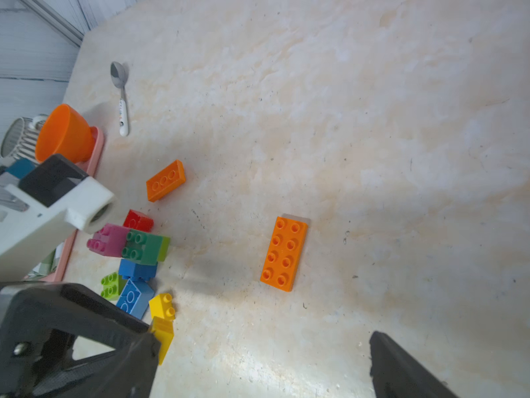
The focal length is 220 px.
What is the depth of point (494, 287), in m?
0.155
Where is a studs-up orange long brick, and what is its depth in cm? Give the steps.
Position in the image: (280, 263)
Opposite edges: (268, 250), (299, 258)
Span in the image = √((299 − 268)² + (258 − 250)²) = 32 px
True span ≈ 3.1 cm
Distance = focal length × true span / span in the image = 220 × 3.1 / 32 = 21.3 cm
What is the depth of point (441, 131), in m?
0.190
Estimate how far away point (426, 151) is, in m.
0.191
